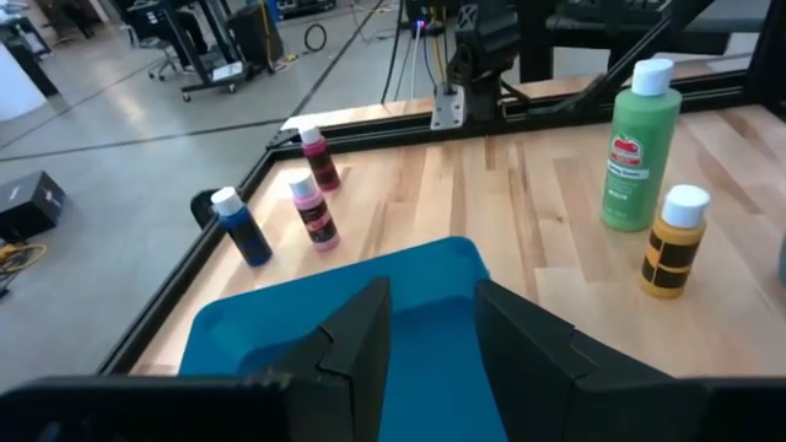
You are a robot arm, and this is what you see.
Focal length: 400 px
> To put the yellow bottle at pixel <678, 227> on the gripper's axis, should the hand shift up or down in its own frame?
down
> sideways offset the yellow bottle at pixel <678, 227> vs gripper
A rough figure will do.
20 centimeters to the right
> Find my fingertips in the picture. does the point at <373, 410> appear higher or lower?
lower
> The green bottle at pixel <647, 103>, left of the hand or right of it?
right
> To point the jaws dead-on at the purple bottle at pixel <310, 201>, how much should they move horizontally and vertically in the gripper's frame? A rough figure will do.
11 centimeters to the left, 7 centimeters down
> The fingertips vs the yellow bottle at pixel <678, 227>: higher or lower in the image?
lower
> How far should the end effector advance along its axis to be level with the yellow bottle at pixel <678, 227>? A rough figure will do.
18 centimeters
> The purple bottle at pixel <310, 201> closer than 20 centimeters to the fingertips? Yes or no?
no
